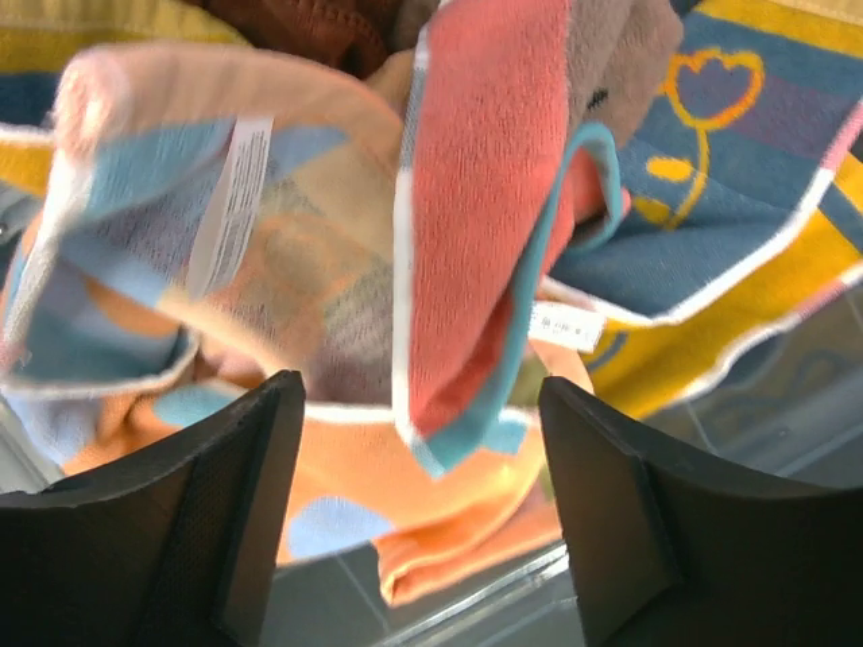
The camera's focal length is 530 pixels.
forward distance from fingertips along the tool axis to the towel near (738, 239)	103 millimeters
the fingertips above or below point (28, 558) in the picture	Above
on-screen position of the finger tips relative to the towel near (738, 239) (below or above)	Below
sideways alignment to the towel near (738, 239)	Right: 145 millimeters
